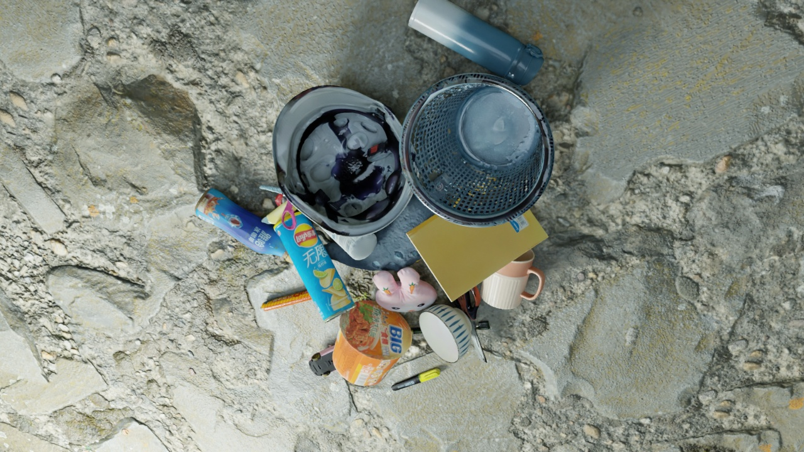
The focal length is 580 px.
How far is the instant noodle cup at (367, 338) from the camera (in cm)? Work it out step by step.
Edge pixels: (400, 314), (345, 379)
Physical span across the line of sight ~ 17.3 cm
Span in the image = sqrt((400 - 345)**2 + (379 - 314)**2) = 85 px
Distance = focal length * physical span / span in the image = 580 * 17.3 / 85 = 118.0 cm
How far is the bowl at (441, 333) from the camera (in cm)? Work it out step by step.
Edge pixels: (446, 304), (446, 361)
Physical span across the line of sight ~ 11.2 cm
Span in the image = 361 - 304 = 57 px
Distance = focal length * physical span / span in the image = 580 * 11.2 / 57 = 114.0 cm
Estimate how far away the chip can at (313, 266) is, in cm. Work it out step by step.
Edge pixels: (285, 212), (340, 314)
Physical span across the line of sight ~ 22.1 cm
Span in the image = sqrt((340 - 285)**2 + (314 - 212)**2) = 116 px
Distance = focal length * physical span / span in the image = 580 * 22.1 / 116 = 110.5 cm
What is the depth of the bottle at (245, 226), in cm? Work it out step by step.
Edge pixels: (199, 198), (285, 250)
Physical span across the line of sight ~ 20.0 cm
Span in the image = sqrt((285 - 199)**2 + (250 - 198)**2) = 100 px
Distance = focal length * physical span / span in the image = 580 * 20.0 / 100 = 116.0 cm
